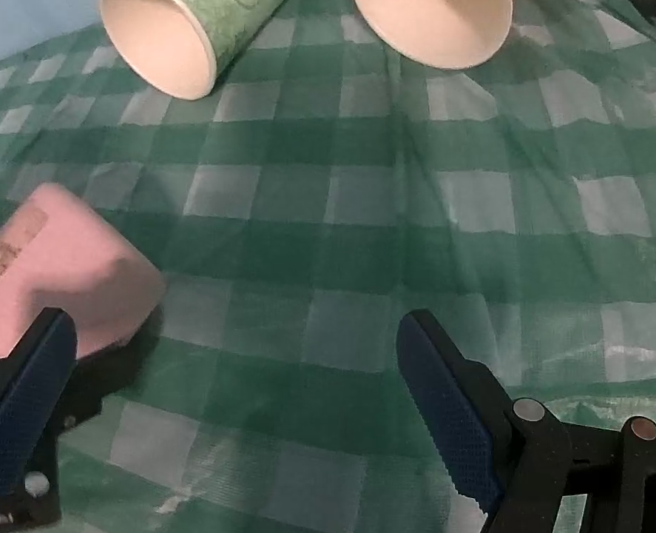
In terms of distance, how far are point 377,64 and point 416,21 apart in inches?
1.42

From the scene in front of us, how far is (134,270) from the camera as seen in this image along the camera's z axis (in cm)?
15.0

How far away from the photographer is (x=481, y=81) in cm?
20.5

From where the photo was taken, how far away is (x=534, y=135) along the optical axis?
18.7 centimetres

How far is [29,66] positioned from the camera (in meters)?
0.309

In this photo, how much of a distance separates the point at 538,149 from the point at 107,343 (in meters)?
0.193

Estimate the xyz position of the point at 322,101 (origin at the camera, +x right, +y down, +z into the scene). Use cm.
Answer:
(-0.1, -8.3, 22.2)

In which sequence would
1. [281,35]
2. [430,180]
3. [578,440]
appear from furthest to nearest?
[281,35] → [430,180] → [578,440]

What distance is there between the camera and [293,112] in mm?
222

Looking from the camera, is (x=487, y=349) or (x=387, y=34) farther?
(x=387, y=34)

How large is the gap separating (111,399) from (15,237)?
8.1cm

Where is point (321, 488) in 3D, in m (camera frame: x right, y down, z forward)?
(0.001, 0.078, 0.148)

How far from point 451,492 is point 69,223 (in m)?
0.159

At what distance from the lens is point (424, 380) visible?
103 mm

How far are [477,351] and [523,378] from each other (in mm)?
20

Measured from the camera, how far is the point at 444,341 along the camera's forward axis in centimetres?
10.2

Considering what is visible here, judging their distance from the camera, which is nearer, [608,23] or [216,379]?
[216,379]

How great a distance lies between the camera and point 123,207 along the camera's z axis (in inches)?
8.51

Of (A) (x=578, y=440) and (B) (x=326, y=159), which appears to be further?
(B) (x=326, y=159)

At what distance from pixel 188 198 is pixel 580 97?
0.200 meters

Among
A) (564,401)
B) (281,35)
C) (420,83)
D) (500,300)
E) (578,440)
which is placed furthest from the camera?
(281,35)

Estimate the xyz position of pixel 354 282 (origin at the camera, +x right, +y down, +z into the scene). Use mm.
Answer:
(10, 6, 179)

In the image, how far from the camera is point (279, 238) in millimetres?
193
